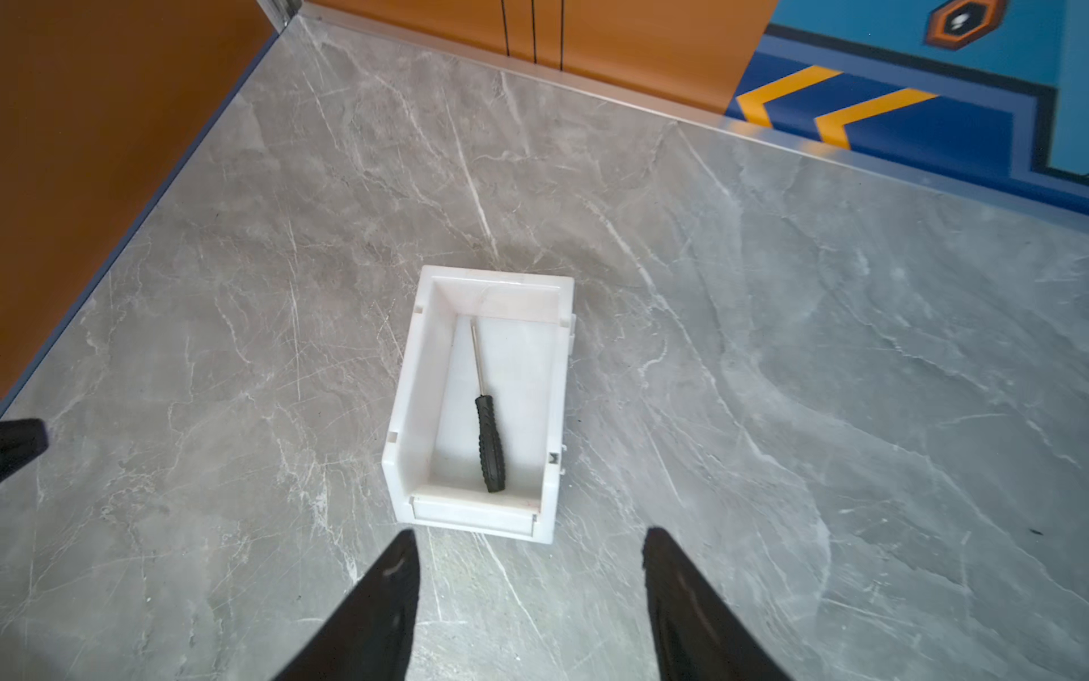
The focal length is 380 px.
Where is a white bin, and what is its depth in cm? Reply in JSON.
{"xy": [519, 306], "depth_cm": 33.1}
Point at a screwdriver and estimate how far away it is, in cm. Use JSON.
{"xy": [493, 466], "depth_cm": 32.0}
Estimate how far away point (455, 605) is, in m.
0.306
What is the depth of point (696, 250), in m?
0.381
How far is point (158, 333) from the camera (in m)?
0.397
